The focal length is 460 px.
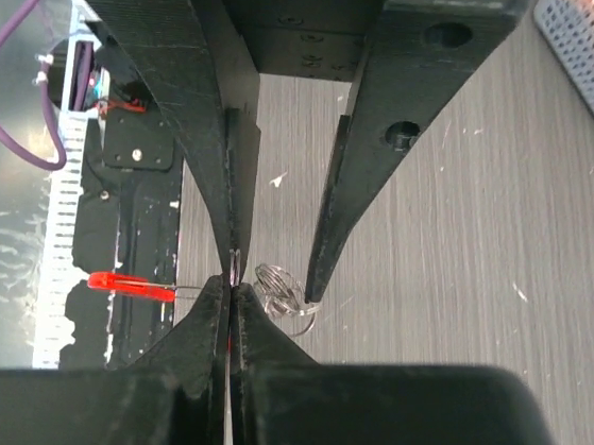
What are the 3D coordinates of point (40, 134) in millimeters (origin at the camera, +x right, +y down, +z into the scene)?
(-257, -89, 435)

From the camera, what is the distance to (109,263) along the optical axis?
43.0 centimetres

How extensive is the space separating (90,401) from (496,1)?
0.259 ft

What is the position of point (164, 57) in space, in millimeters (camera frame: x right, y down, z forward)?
(-28, -35, 96)

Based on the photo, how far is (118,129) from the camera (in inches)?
17.74

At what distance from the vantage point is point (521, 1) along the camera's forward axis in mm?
76

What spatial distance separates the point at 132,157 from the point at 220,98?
373mm

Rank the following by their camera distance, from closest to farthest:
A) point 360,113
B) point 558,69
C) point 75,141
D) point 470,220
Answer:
point 360,113 → point 75,141 → point 470,220 → point 558,69

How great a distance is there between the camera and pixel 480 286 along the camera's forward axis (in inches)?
20.60

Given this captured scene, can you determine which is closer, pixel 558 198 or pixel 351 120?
pixel 351 120

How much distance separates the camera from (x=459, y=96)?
56.2 centimetres

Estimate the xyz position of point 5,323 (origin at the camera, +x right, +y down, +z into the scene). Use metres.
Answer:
(-0.272, 0.094, 0.396)

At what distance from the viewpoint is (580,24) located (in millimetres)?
541

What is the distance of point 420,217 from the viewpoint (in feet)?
1.708

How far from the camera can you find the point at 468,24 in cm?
7.9

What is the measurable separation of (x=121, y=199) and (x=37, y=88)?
0.145 m

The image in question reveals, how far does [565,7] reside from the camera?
1.795 ft

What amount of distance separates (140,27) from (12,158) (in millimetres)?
422

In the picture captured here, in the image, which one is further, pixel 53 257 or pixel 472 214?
pixel 472 214

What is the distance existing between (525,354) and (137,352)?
1.339 ft

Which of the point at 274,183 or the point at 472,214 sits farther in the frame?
the point at 472,214

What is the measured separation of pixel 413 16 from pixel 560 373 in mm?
557

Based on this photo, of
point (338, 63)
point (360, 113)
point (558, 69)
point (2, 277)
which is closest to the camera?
point (360, 113)
